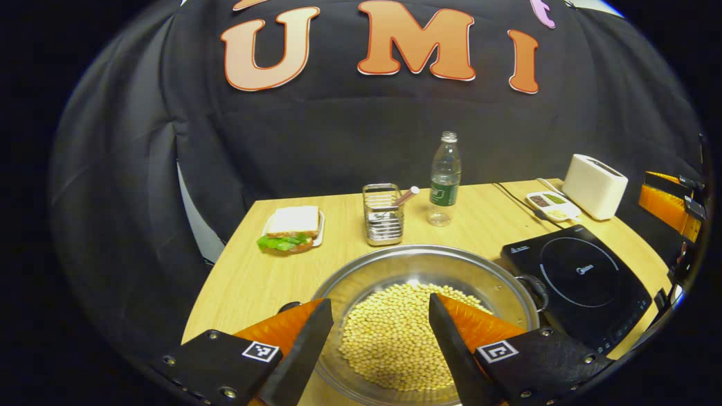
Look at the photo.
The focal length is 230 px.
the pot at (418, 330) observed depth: 22.8 centimeters
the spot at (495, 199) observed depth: 52.8 centimeters
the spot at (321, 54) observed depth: 48.7 centimeters
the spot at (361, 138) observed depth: 63.4 centimeters
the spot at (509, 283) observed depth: 22.1 centimeters
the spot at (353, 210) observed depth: 53.9 centimeters
